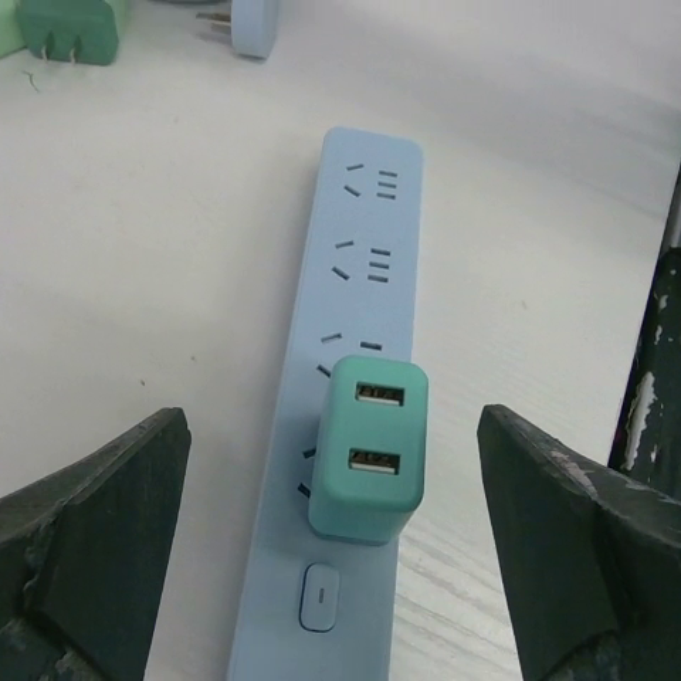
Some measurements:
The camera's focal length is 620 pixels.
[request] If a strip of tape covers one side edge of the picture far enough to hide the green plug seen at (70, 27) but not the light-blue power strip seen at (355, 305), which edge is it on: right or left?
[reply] left
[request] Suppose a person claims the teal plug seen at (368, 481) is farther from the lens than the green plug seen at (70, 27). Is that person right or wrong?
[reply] wrong
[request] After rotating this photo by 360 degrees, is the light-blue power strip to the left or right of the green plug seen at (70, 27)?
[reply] right
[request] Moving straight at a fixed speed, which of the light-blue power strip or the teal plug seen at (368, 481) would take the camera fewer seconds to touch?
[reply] the teal plug
